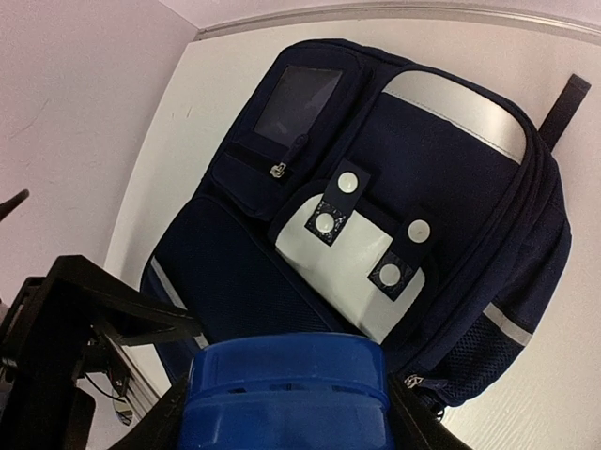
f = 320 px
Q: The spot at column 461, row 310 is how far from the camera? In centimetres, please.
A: Around 18.9 centimetres
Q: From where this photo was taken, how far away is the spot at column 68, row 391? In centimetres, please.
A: Around 12.9 centimetres
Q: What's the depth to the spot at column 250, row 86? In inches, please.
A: Around 20.0 inches
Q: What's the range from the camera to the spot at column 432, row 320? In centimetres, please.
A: Around 18.7 centimetres
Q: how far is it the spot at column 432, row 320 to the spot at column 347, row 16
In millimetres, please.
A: Around 456 millimetres
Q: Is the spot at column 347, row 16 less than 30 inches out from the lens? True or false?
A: True
